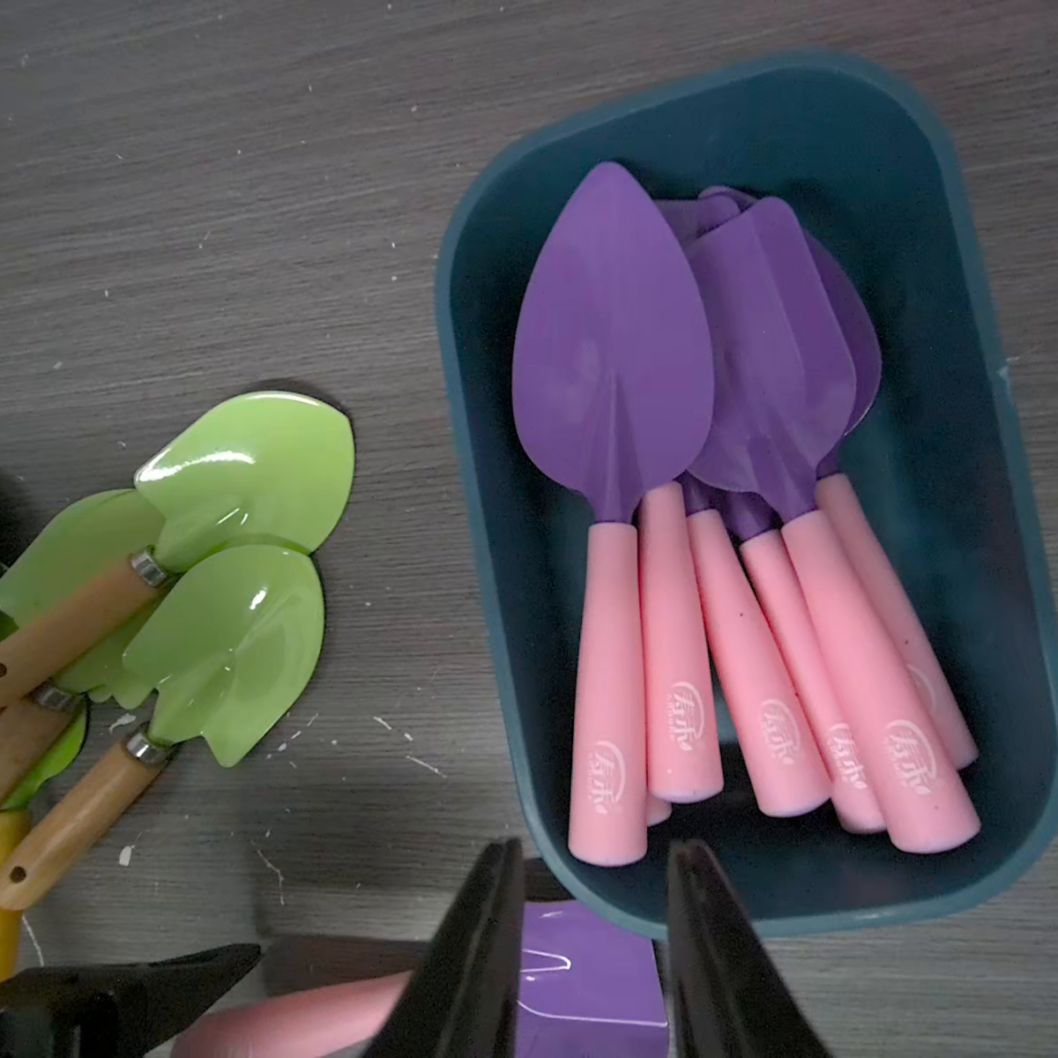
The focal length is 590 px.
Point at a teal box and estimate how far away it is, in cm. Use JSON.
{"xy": [804, 126], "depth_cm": 19.1}
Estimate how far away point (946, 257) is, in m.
0.175
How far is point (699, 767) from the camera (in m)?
0.191
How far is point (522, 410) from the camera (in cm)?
21.1
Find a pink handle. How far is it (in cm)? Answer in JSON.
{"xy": [839, 504], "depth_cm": 21.4}
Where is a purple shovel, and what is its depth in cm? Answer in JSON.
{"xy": [610, 343], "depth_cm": 21.1}
